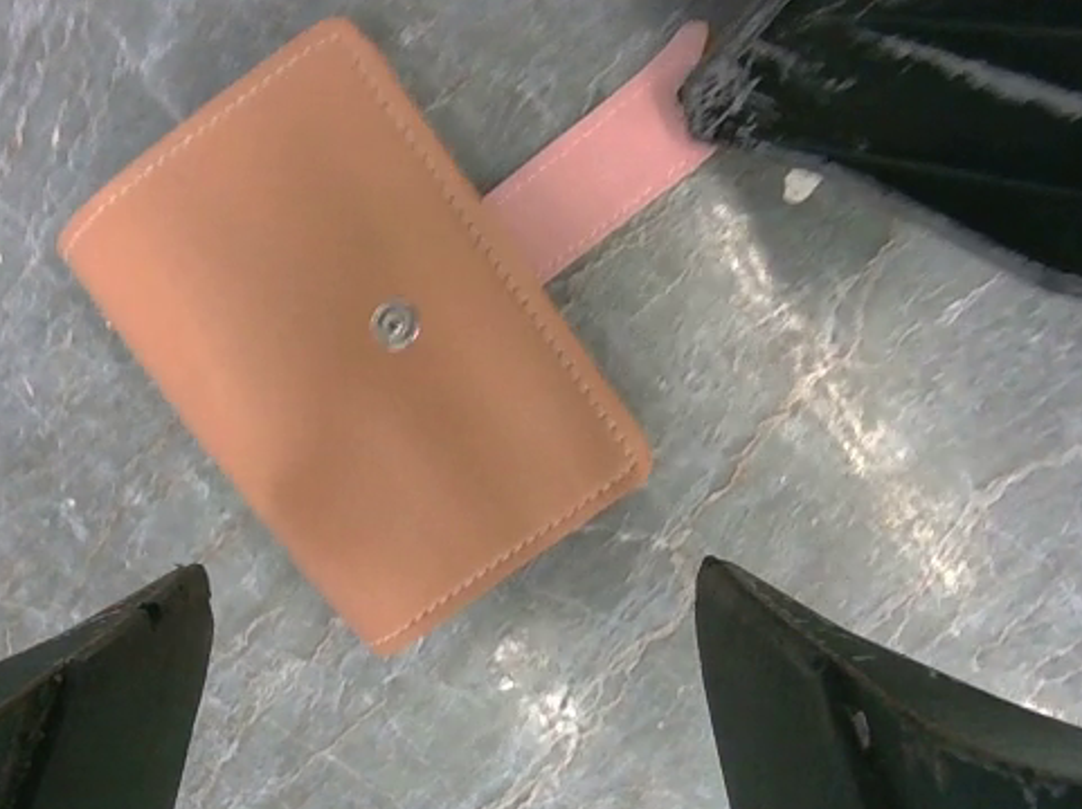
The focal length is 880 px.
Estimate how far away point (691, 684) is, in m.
0.201
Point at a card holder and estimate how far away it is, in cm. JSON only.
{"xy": [347, 329], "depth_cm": 16.7}
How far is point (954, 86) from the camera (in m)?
0.118
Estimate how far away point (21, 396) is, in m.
0.200
